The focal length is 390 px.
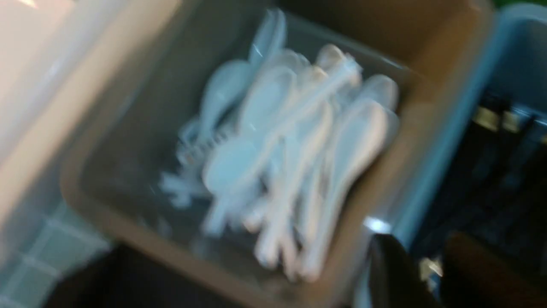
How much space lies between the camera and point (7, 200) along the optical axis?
30.0cm

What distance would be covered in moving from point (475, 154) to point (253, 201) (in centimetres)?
21.0

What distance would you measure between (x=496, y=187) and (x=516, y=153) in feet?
0.13

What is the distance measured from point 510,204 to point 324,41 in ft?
0.76

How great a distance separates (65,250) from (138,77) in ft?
0.58

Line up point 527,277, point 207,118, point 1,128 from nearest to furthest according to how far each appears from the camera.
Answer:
point 527,277, point 1,128, point 207,118

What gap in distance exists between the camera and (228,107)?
32.0cm

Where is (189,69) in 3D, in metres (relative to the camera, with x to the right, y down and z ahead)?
(-0.080, -0.080, 0.338)

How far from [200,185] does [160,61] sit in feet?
0.34

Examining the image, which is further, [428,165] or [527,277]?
[428,165]

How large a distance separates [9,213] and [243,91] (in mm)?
213

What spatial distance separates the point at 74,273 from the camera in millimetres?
316

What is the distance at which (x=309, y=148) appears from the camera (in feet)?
1.01

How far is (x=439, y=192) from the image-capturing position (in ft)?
1.15

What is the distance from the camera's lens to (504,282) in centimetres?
8.4

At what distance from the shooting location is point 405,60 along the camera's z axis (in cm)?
37.1

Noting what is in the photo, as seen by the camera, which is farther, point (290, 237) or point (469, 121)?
point (469, 121)

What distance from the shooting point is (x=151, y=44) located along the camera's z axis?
29.0 cm

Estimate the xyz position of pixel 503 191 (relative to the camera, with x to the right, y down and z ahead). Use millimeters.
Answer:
(201, 27, 352)

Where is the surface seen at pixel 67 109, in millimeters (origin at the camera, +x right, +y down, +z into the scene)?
(-159, -39, 290)

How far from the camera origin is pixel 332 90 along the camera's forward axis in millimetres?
308

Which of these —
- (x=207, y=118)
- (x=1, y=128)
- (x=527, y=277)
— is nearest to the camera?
(x=527, y=277)
